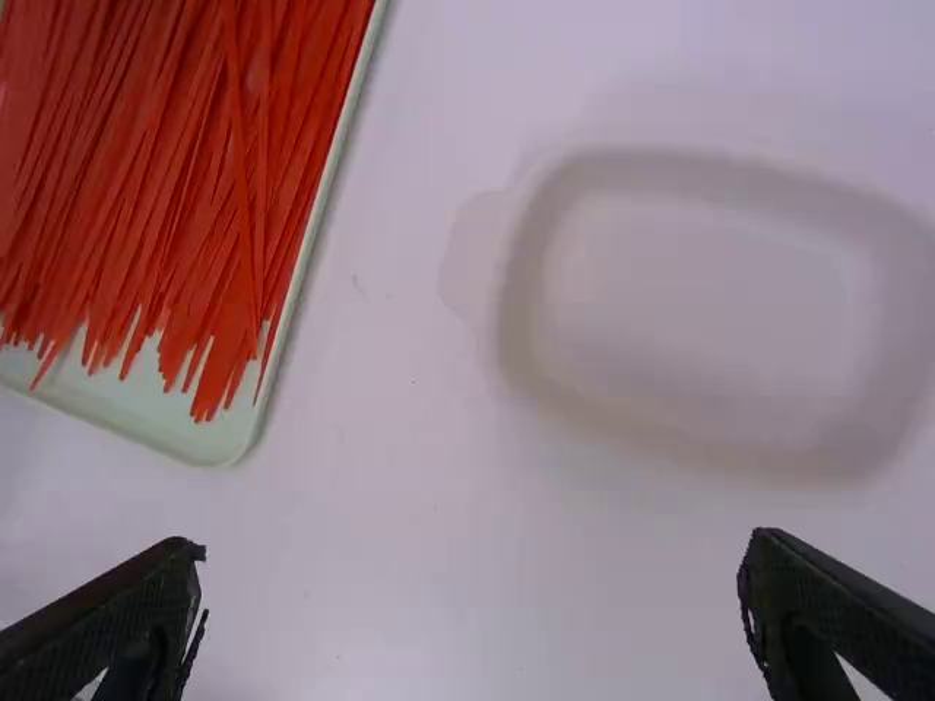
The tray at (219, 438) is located 284 mm from the end effector's fingertips.
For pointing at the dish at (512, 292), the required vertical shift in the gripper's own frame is down.
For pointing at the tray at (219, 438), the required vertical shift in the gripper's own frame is down.
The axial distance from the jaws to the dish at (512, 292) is 214 mm.
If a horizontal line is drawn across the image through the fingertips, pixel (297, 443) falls above it.
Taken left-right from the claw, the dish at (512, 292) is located 20 mm right.
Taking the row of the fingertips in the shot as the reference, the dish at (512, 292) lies above it.
